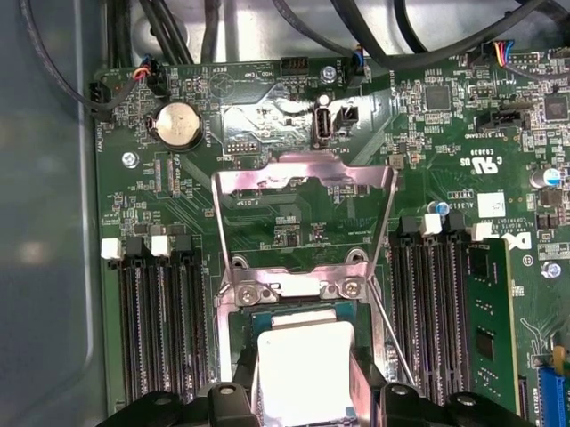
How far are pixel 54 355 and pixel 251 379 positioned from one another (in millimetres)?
77

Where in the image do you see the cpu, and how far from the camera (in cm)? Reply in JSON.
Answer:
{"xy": [303, 356], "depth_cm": 15.3}

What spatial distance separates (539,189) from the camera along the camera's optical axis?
0.553ft

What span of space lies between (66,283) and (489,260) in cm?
17.2

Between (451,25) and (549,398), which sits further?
(451,25)

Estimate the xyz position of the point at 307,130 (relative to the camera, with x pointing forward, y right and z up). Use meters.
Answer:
(0.167, 0.011, 0.042)

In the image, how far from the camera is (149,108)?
16.5 centimetres

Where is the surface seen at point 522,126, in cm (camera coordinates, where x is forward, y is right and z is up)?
(16.8, 11.5, 4.4)

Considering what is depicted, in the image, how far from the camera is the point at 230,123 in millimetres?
166

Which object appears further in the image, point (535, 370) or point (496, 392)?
point (535, 370)

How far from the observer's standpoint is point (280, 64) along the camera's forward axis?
0.165m

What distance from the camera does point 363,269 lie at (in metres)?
0.161

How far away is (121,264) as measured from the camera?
0.496 ft

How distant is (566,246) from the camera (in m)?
0.168

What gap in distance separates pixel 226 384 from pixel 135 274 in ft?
0.250

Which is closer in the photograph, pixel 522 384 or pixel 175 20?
pixel 522 384

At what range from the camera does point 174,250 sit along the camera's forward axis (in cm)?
15.4

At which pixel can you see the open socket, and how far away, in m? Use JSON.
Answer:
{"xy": [294, 286], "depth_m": 0.158}

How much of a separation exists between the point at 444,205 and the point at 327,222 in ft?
0.175
